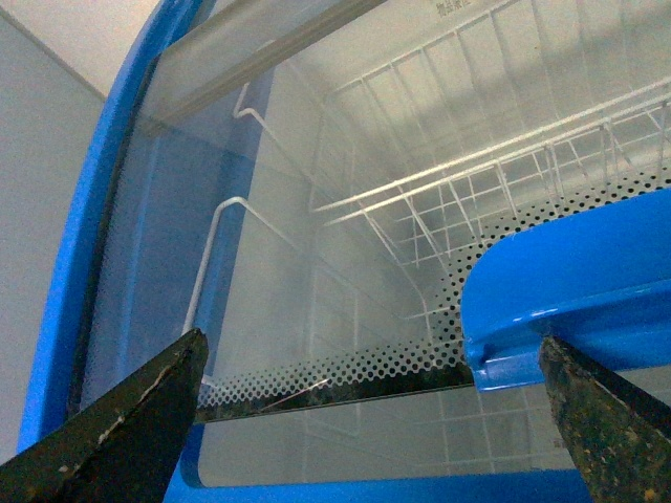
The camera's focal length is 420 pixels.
Q1. Not the pixel distance, the real one: how far is the point at <370, 134> from the handle at <566, 294>? Tell me briefly.
A1. Straight line: 439 millimeters.

Q2. What is the depth value of the handle at <566, 294>? Tell me briefly.
A2. Somewhere near 92 millimeters.

Q3. Which one's nearer, the point at <636, 483> or the point at <1, 223>? Tell me briefly.
A3. Going with the point at <636, 483>.

Q4. What distance separates the point at <566, 434> from the camera? Tell me briefly.
A4. Maybe 87 millimeters.

